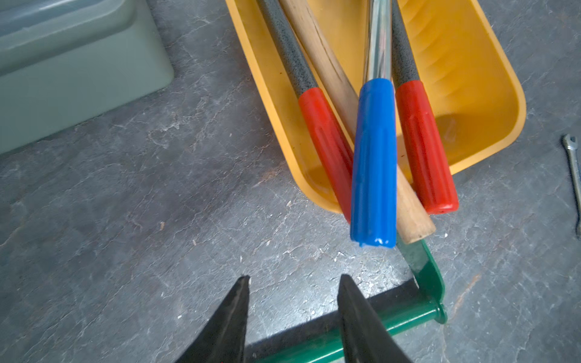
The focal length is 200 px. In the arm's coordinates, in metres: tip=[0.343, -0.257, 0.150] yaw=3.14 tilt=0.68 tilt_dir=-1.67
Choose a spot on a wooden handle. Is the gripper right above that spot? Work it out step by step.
Wooden handle: at (416, 227)
Spot straight below the gripper: (282, 251)
Gap right in the picture ~ 0.093 m
Gap up in the picture ~ 0.026 m
Picture right, in the arm's axes = (cos(yaw), sin(yaw)) = (cos(3.14), sin(3.14)) = (-1.000, 0.002)
Picture up, in the arm's axes = (-sin(yaw), cos(yaw)) = (-0.002, -1.000)
Move = gap right * picture right + gap up * picture up = 0.093 * (-1.000, 0.002) + 0.026 * (-0.002, -1.000) = (-0.093, -0.026) m
Goal = tip + move = (0.343, -0.257) + (-0.093, -0.026) = (0.250, -0.283) m
Distance to move = sqrt((-0.093)**2 + (-0.026)**2) = 0.097 m
Lined up (within 0.02 m)? 0.097 >= 0.02, so no
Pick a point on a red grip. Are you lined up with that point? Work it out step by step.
Red grip: at (426, 155)
Spot straight below the gripper: (282, 251)
Gap right in the picture ~ 0.112 m
Gap up in the picture ~ 0.079 m
Picture right, in the arm's axes = (cos(yaw), sin(yaw)) = (cos(3.14), sin(3.14)) = (-1.000, 0.002)
Picture up, in the arm's axes = (-sin(yaw), cos(yaw)) = (-0.002, -1.000)
Move = gap right * picture right + gap up * picture up = 0.112 * (-1.000, 0.002) + 0.079 * (-0.002, -1.000) = (-0.112, -0.079) m
Goal = tip + move = (0.343, -0.257) + (-0.112, -0.079) = (0.231, -0.336) m
Distance to move = sqrt((-0.112)**2 + (-0.079)**2) = 0.137 m
Lined up (within 0.02 m)? 0.137 >= 0.02, so no
